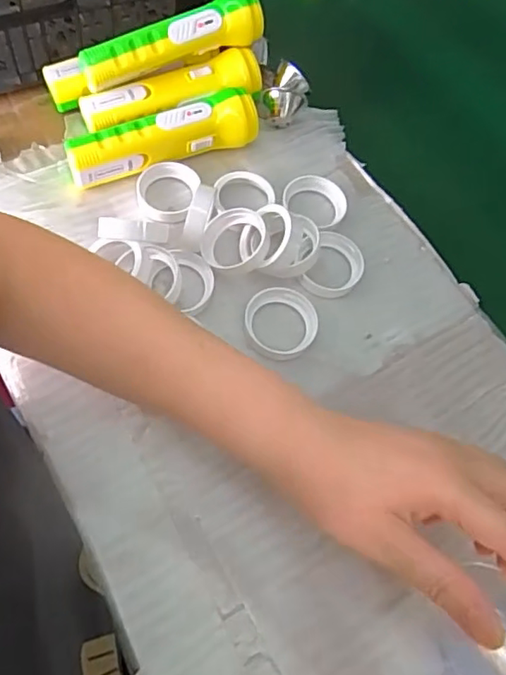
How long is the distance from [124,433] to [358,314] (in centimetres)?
19.2

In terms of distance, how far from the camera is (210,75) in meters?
0.465

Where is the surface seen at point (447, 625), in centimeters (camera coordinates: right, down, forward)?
(10.9, 16.1, 36.1)

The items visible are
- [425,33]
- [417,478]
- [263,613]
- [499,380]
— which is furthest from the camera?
[425,33]

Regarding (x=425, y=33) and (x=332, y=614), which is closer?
(x=332, y=614)

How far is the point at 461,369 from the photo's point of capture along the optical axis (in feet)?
1.392

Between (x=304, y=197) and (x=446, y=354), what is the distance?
0.547 ft

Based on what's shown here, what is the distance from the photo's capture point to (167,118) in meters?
0.437

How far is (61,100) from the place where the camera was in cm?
46.3

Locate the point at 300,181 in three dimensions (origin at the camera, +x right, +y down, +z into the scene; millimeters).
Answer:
(39, -133, 471)

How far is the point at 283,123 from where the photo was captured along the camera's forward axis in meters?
0.489

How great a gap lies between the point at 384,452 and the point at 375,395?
11.7 centimetres

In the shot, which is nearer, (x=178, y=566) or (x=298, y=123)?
(x=178, y=566)

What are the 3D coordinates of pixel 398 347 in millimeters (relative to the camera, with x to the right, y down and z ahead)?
(105, 5, 430)

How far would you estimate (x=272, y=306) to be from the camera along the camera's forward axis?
1.419ft

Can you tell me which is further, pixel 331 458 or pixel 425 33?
pixel 425 33

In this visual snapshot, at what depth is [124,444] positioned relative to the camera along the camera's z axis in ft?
1.236

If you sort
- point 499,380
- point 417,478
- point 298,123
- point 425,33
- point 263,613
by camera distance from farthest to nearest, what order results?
1. point 425,33
2. point 298,123
3. point 499,380
4. point 263,613
5. point 417,478

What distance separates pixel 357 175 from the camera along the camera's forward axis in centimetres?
49.1

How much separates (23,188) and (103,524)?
0.266 meters

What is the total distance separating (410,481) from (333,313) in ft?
0.560

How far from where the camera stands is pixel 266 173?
0.482 metres

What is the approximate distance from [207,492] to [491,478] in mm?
165
